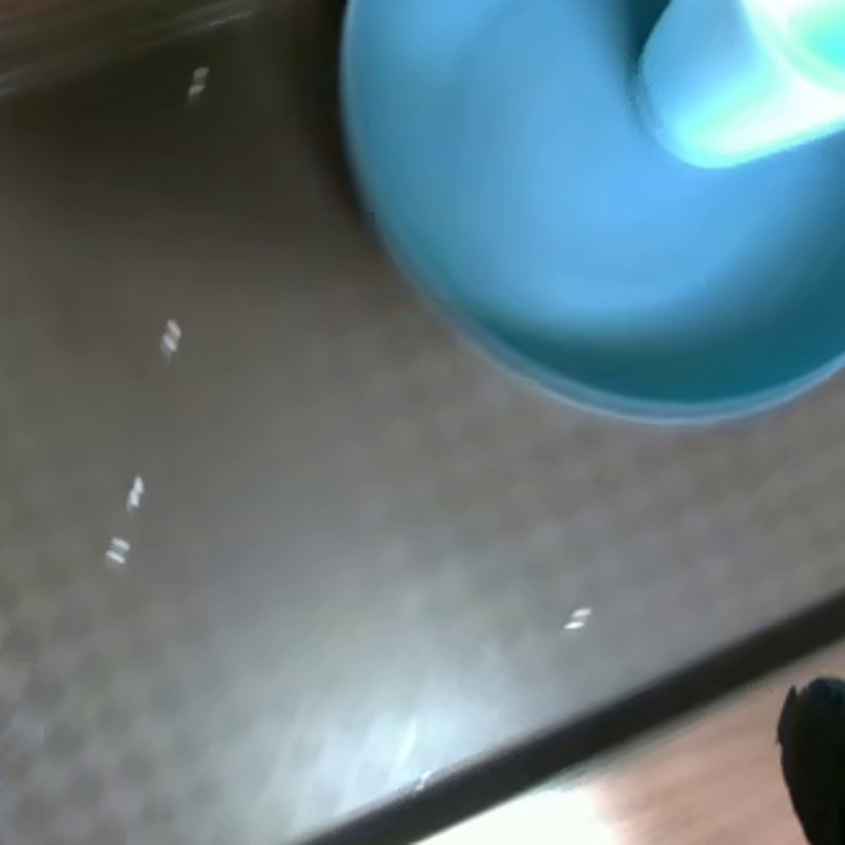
The camera is separated from the brown tray near (313, 585) by 28.7 cm.
From the hand's current position, the blue plate near (675, 288) is to the right.
The lateral correction needed for the brown tray near (313, 585) is to the left.
Measured along the approach axis, the fingertips are short of the blue plate near (675, 288) by 22.5 cm.
